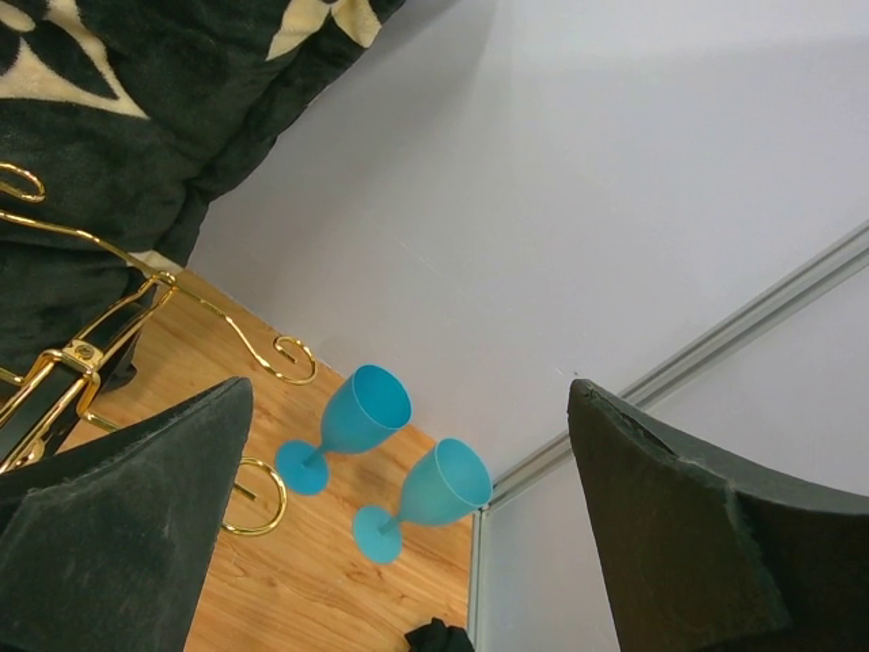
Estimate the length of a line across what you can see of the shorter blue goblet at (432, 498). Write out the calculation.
Physical size ≈ 18.6 cm
Edges: (365, 555), (480, 458)
Apparent size = sqrt((480 - 365)^2 + (555 - 458)^2) = 150 px
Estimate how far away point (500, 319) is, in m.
0.738
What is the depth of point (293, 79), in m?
0.440
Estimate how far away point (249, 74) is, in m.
0.413
